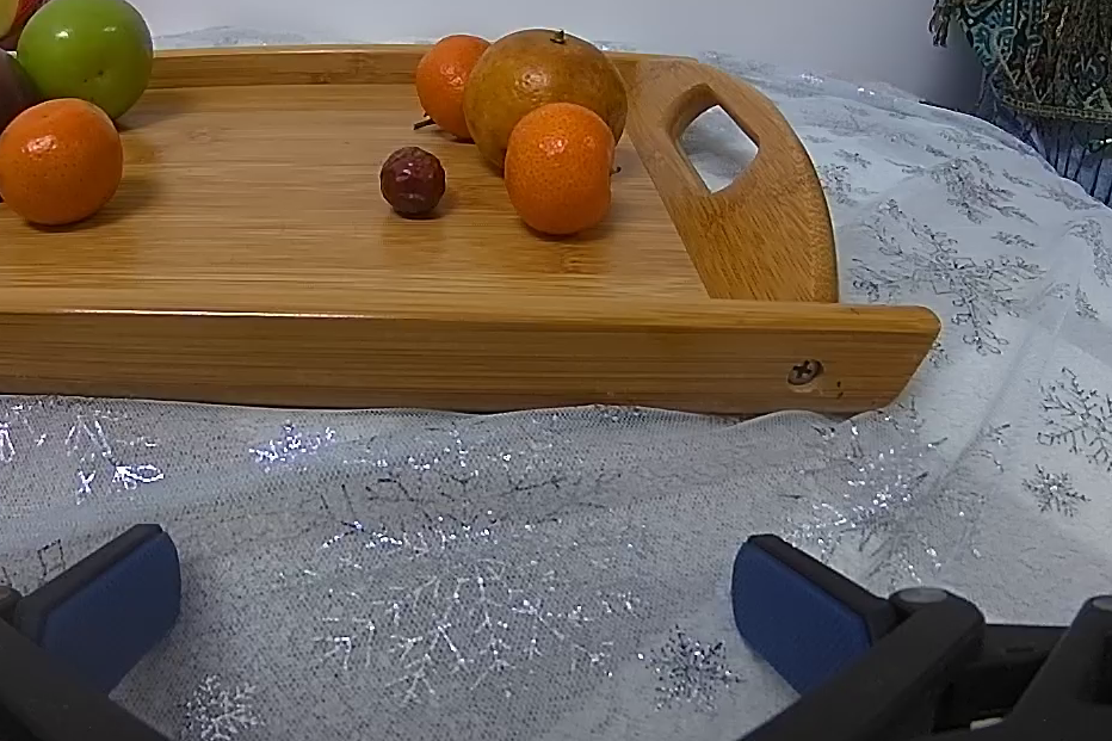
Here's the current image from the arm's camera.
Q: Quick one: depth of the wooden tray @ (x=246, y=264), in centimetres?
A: 23.6 centimetres
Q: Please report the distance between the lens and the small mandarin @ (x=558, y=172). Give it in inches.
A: 9.3 inches
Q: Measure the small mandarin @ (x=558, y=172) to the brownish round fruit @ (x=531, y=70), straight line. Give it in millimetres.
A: 48 millimetres
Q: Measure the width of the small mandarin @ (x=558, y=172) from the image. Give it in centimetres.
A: 3.0 centimetres
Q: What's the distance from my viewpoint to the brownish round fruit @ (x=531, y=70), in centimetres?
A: 26.6 centimetres
